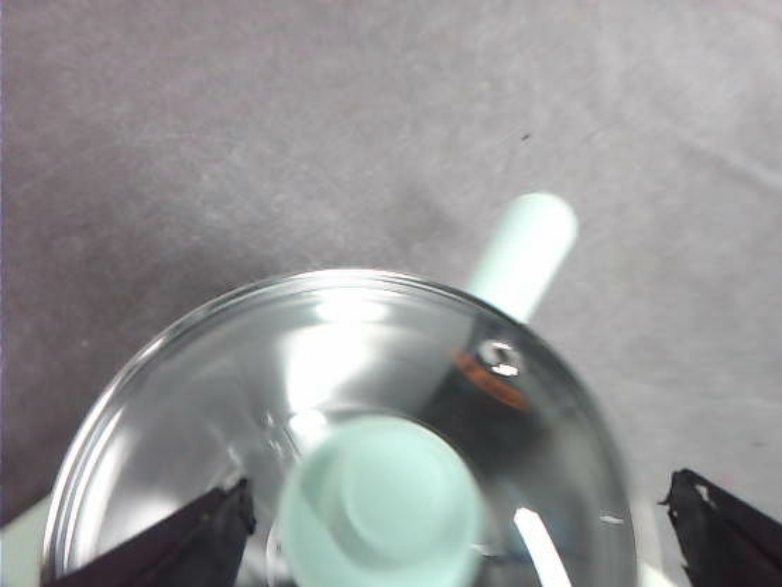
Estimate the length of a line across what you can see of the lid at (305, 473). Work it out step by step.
True size ~ 15.6 cm
Opposite edges: (61, 473), (620, 473)
Apparent size = 620 - 61 = 559 px
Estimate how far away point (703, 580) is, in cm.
10.8
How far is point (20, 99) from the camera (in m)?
0.362
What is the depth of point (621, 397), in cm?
38.0
